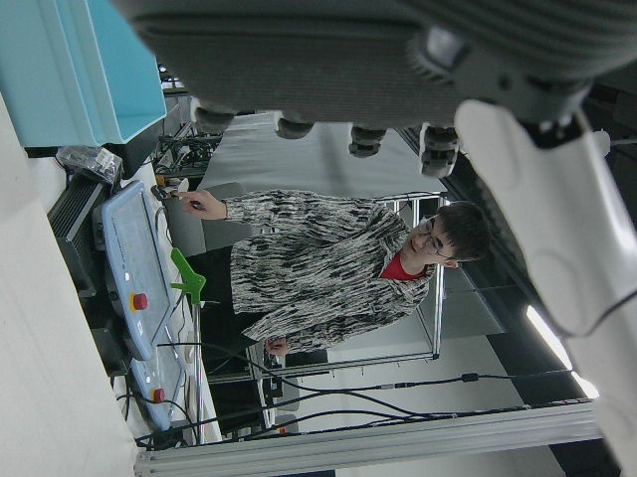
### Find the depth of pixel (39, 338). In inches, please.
about 21.6 in

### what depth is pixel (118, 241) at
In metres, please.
about 0.770 m

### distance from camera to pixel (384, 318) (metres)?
about 1.979 m

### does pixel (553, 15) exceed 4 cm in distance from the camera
yes

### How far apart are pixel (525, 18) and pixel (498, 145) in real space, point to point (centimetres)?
about 3.6 cm

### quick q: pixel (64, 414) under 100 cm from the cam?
yes

